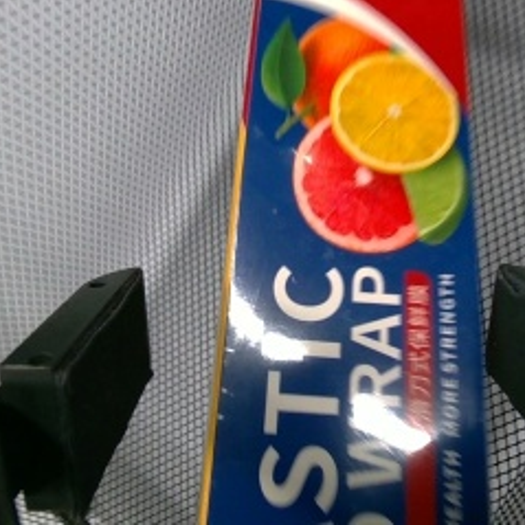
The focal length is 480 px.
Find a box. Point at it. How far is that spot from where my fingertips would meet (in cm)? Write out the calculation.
Where the fingertips would meet: at (315, 298), depth ≈ 11.2 cm
Box: at (348, 433), depth ≈ 8.9 cm
Forward = object depth - fingertip depth = 8.9 - 11.2 = -2.3 cm
Right of the fingertips ≈ 0.4 cm
Down from the fingertips ≈ 2.4 cm
Total distance = √(forward² + right² + down²) = √((-2.3)² + 0.4² + 2.4²) = 3.3 cm
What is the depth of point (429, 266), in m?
0.10
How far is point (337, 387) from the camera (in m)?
0.09
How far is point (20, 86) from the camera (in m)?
0.25
